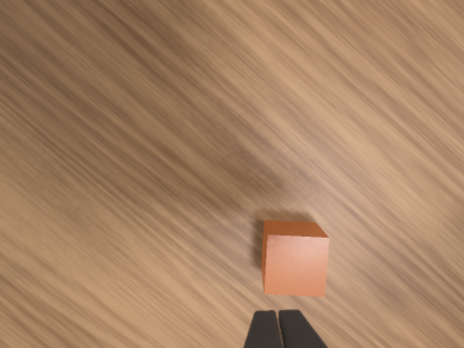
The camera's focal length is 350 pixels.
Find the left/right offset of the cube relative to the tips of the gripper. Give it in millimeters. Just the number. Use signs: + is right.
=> +13
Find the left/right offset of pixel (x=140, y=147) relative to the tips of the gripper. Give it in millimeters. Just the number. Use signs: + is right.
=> -62
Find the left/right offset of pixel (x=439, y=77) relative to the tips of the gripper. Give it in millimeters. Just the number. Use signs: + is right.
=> +89
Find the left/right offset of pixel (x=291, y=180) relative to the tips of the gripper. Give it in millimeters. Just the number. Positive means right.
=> +15
